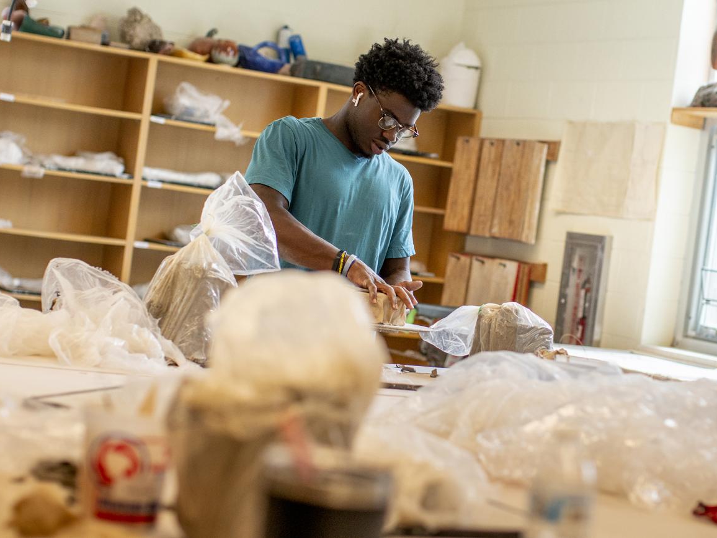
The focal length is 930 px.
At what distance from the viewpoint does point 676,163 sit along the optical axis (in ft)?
14.1

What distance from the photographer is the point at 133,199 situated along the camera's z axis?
4637 mm

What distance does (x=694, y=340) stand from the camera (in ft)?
14.1

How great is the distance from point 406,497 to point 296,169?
72.4 inches

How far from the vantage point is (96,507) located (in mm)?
830

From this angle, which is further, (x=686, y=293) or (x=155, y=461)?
(x=686, y=293)

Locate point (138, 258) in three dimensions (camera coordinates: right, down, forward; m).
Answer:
(-1.18, -0.06, 5.00)

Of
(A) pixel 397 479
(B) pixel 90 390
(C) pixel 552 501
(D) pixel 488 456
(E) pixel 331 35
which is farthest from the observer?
(E) pixel 331 35

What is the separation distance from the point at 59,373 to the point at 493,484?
2.67 feet

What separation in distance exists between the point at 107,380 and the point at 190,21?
3.70 m

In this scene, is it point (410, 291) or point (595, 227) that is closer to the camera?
point (410, 291)

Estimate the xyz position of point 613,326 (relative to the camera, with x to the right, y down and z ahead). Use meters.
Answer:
(1.19, 0.27, 4.38)

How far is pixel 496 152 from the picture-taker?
4.96 metres

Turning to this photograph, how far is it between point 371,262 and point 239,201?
0.84m

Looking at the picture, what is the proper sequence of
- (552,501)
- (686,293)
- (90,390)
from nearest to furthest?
(552,501) → (90,390) → (686,293)

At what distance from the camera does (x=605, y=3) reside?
4.61 m

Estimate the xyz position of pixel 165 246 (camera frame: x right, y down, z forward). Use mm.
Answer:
(-987, -114, 4778)

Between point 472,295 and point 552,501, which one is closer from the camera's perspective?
point 552,501

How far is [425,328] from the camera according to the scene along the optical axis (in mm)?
2252

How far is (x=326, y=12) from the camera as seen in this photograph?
522 cm

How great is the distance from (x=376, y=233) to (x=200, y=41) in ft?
7.62

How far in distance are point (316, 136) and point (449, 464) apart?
5.96ft

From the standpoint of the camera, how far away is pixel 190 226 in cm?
495
